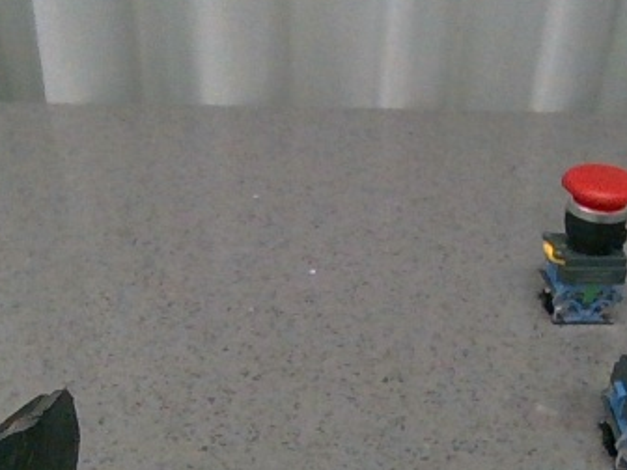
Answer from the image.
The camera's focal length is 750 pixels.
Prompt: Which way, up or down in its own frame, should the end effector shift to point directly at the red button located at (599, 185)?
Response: The gripper should go down.

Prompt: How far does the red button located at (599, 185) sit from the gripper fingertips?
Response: Around 0.290 metres, I'd say.

